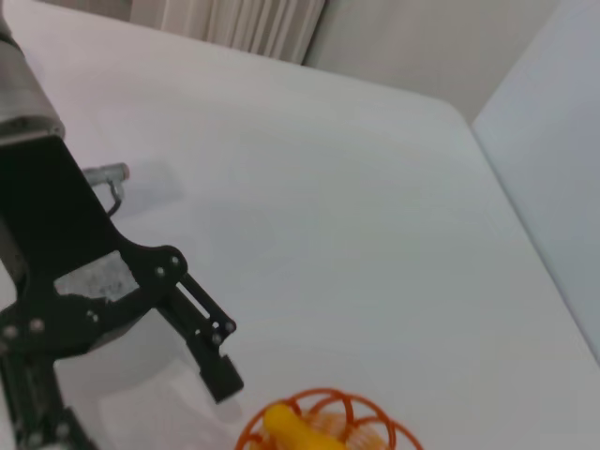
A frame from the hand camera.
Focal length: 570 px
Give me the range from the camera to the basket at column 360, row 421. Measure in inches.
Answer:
13.2 inches
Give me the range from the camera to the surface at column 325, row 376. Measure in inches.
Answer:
14.1 inches
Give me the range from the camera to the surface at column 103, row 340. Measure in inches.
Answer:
8.9 inches
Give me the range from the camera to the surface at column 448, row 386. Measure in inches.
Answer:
15.3 inches
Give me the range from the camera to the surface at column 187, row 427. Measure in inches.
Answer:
12.1 inches
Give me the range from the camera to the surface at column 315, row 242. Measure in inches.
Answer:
17.2 inches
